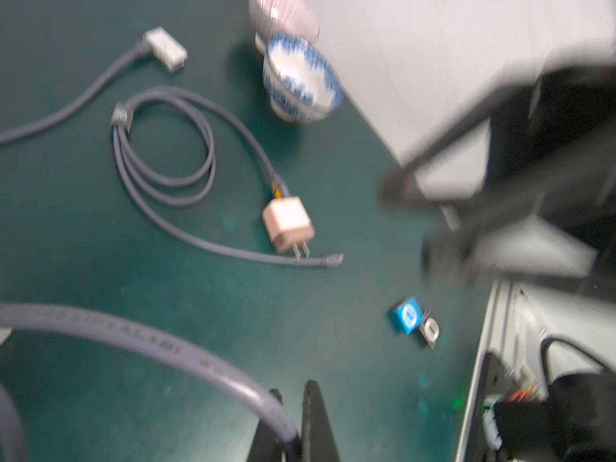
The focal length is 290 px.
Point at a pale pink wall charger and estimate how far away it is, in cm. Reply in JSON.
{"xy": [289, 224], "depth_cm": 29.3}
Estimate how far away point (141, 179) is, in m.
0.256
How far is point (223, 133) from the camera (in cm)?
33.6
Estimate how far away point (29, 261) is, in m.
0.195
